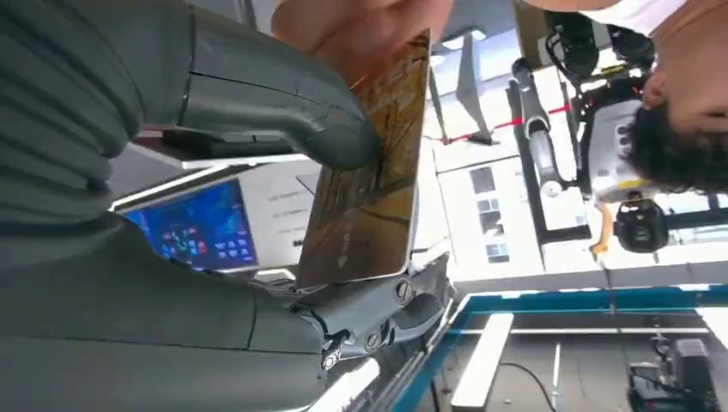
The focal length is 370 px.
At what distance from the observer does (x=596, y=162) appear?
1.54 meters

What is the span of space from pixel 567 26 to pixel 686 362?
1461 mm

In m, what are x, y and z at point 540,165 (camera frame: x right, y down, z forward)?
(0.804, -0.199, 1.692)

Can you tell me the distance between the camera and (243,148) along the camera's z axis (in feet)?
3.38

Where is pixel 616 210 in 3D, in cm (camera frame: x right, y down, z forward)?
(110.0, 0.9, 160.7)

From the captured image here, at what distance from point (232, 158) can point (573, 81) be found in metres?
1.50

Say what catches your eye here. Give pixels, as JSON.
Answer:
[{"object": "card", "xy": [369, 180]}]

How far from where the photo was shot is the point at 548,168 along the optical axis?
5.498 ft

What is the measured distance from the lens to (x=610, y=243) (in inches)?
65.71

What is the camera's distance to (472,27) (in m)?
3.41

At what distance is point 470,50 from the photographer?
3418 mm

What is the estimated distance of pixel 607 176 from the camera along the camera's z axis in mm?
1507

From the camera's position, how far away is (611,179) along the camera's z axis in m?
1.50
